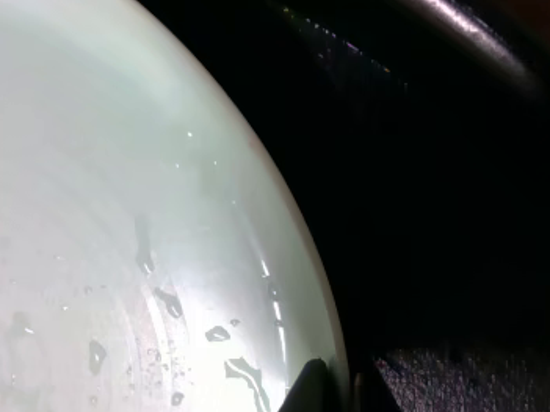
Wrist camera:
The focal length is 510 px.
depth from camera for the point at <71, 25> Looks like 10.1 cm.
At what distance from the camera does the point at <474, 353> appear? Maybe 10.0 cm.
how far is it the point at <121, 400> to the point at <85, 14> My estimate is 7.9 cm.
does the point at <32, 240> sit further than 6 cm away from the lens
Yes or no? yes
